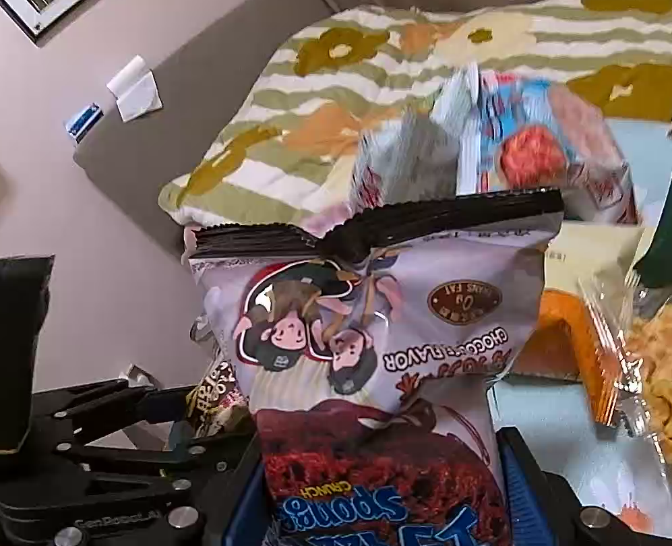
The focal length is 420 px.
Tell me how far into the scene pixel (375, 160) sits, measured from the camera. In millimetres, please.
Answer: Somewhere near 214 millimetres.
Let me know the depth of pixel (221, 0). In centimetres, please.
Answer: It's roughly 114.2 centimetres from the lens.
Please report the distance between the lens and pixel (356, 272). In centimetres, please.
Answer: Somewhere near 8.8 centimetres.
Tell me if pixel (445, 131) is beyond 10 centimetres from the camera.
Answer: yes
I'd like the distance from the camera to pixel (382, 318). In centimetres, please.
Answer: Estimated at 8.4 centimetres.
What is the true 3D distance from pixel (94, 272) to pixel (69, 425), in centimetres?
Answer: roughly 103.8 centimetres
